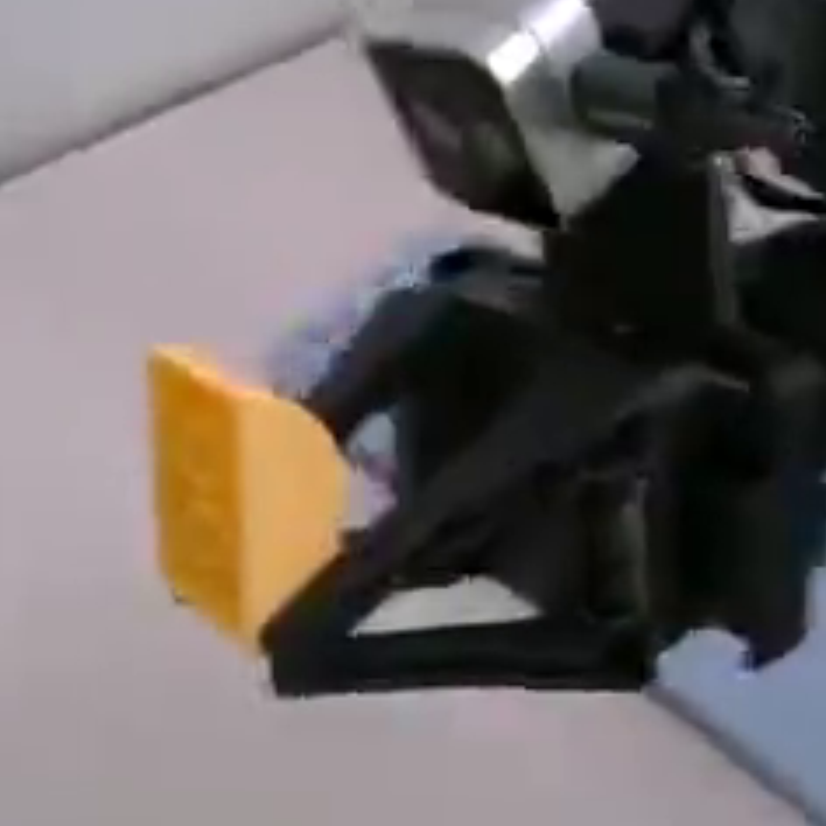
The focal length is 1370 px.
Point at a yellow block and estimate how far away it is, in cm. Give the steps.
Location: (250, 481)
Edges: (244, 381), (258, 633)
Apparent span = sqrt((258 - 244)**2 + (633 - 381)**2) = 252 px
True span ~ 4.3 cm
Depth = focal length * true span / apparent span = 1370 * 4.3 / 252 = 23.4 cm
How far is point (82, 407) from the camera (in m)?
0.603
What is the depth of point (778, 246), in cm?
28.4
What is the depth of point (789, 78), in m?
0.247
